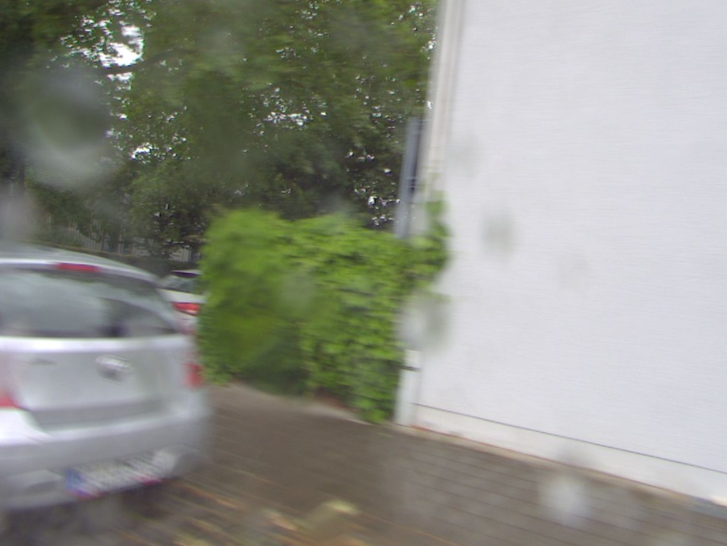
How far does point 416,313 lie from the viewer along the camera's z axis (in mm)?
7142

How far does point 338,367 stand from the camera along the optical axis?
25.4ft

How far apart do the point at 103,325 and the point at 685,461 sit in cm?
486

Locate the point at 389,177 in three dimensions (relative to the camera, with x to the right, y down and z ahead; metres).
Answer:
(0.96, -3.37, 25.48)

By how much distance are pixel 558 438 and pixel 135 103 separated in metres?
17.9

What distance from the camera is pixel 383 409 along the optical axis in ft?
24.1

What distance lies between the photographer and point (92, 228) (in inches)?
1445

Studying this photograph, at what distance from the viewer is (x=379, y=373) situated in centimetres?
725

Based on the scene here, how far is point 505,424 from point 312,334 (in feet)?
7.81

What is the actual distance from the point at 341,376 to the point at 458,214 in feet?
7.22

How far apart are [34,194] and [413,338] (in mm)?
32494

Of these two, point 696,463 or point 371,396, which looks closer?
point 696,463

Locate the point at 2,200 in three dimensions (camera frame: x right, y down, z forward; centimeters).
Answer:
(-776, -150, 1496)

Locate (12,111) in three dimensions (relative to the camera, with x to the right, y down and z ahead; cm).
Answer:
(-699, -308, 1389)

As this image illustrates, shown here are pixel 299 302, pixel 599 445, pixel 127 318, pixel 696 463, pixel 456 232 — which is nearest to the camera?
pixel 127 318

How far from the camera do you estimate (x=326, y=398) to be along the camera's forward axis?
7.91 m

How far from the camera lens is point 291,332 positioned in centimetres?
800

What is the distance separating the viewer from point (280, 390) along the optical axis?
804 cm

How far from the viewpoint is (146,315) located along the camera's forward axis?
4265 mm

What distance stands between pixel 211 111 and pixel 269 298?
4.00m

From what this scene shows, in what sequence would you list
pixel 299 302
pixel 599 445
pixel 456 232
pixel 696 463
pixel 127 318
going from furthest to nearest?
pixel 299 302
pixel 456 232
pixel 599 445
pixel 696 463
pixel 127 318

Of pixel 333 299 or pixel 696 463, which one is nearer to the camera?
pixel 696 463

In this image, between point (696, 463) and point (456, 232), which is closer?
point (696, 463)
